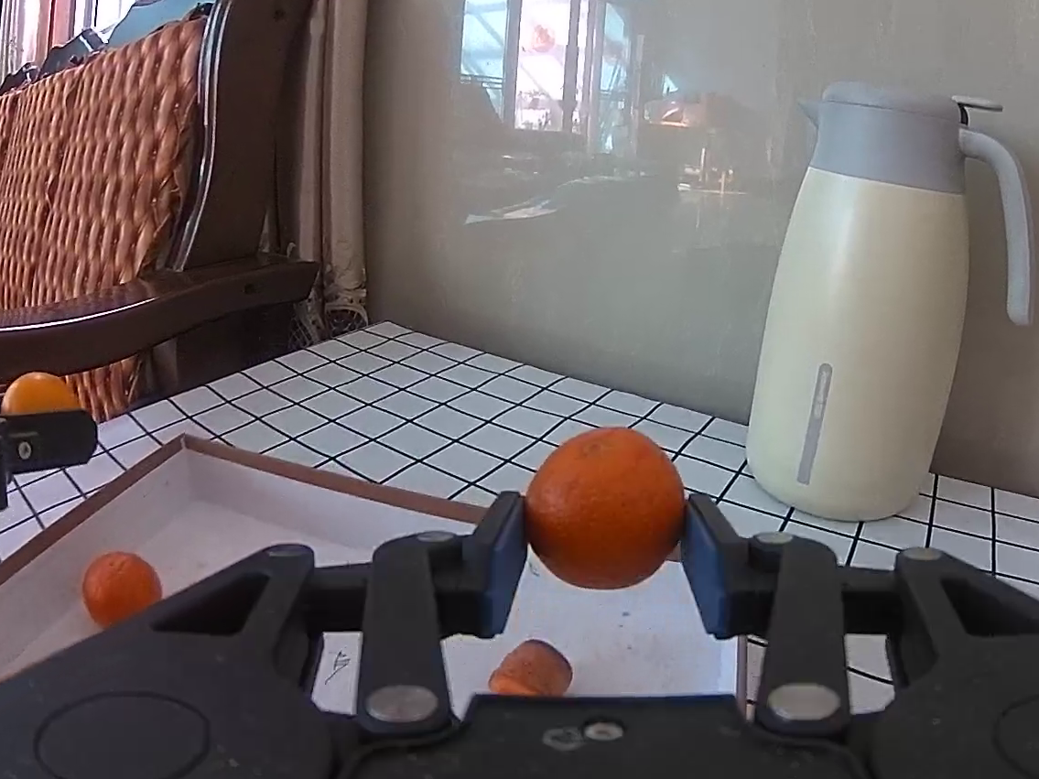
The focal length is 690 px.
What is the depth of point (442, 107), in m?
0.670
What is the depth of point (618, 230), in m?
0.608
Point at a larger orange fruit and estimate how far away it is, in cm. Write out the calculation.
Location: (603, 503)
Endpoints: (605, 428), (605, 588)
Size in the image = 588 − 428 = 160 px
Physical size ≈ 3.3 cm
Distance = focal length × physical size / size in the image = 690 × 3.3 / 160 = 14.2 cm
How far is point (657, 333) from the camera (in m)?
0.614
